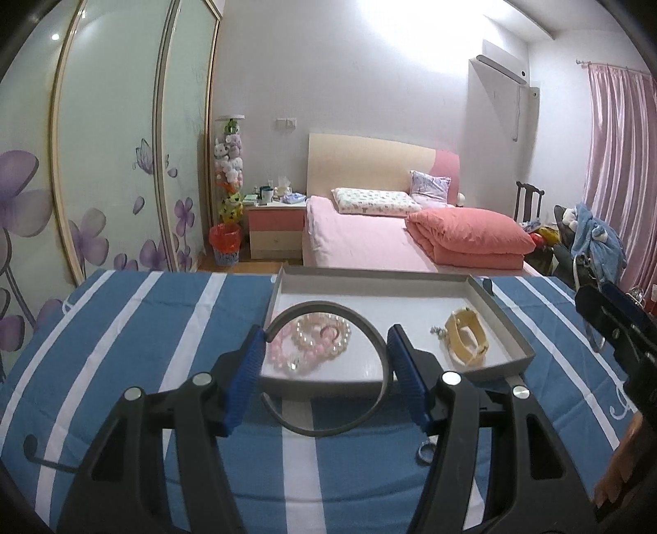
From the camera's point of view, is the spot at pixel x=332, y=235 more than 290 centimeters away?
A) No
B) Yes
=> A
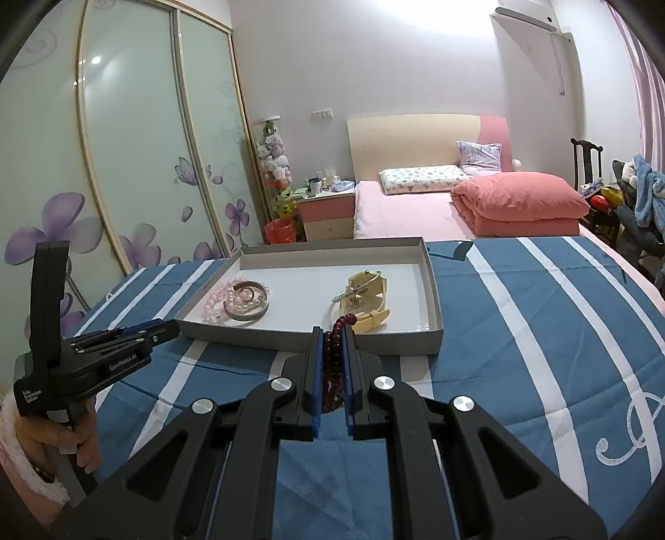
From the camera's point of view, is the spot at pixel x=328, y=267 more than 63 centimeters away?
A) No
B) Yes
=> A
